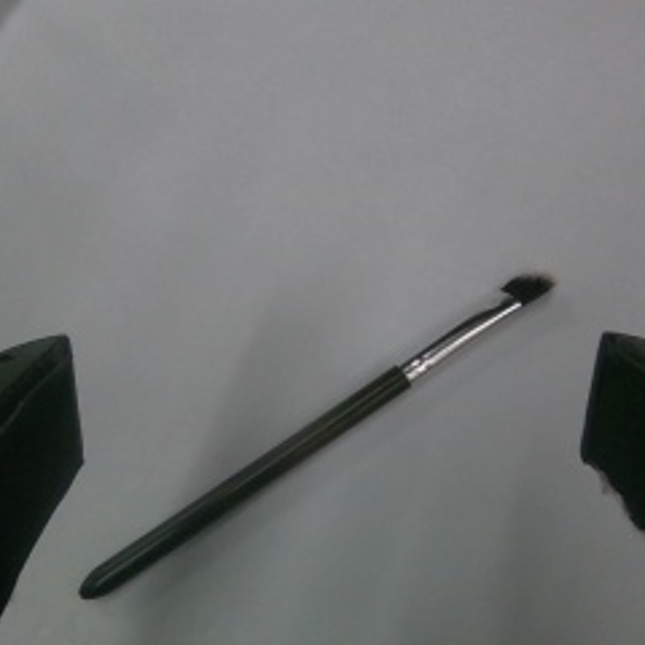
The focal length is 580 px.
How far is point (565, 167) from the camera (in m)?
0.185
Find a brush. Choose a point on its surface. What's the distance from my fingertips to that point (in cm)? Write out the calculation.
Where the fingertips would meet: pixel (325, 355), depth: about 11.2 cm
Brush: pixel (321, 431), depth: about 16.1 cm
Ahead = object depth - fingertip depth = 16.1 - 11.2 = 4.9 cm
Right of the fingertips: about 0.3 cm
Down from the fingertips: about 2.4 cm
Total distance = sqrt(ahead^2 + right^2 + down^2) = sqrt(4.9^2 + 0.3^2 + 2.4^2) = 5.5 cm
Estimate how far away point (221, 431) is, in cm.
16.2
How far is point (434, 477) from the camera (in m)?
0.160
